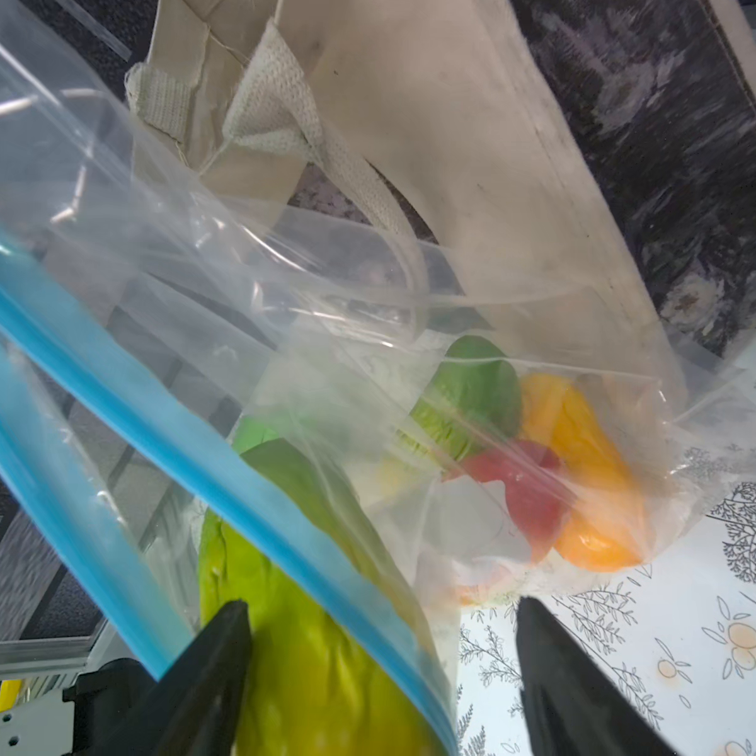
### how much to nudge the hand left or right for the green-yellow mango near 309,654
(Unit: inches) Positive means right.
-0.5

